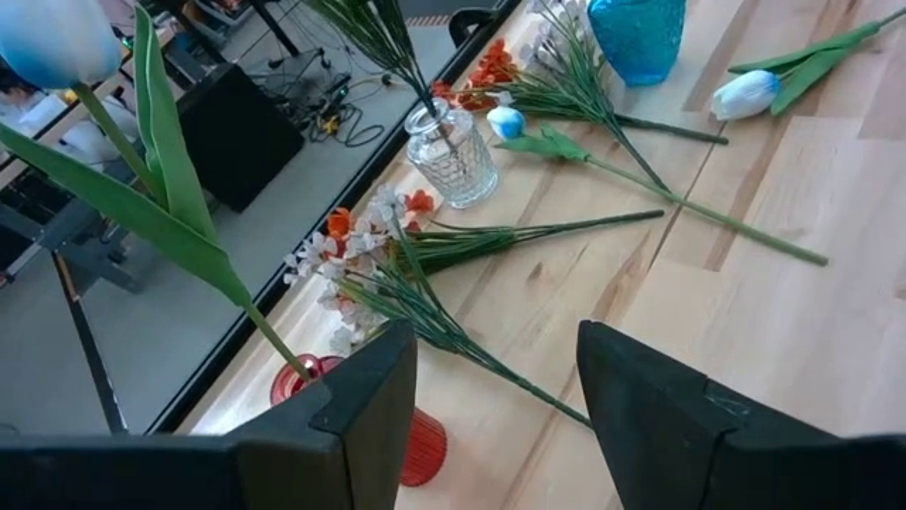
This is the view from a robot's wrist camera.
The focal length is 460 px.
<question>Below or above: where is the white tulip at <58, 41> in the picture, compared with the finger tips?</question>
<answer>above</answer>
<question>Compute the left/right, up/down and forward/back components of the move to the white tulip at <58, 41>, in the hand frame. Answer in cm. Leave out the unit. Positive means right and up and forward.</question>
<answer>[-13.3, 7.1, 5.8]</answer>
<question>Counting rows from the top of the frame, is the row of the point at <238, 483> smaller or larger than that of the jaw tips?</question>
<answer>larger</answer>
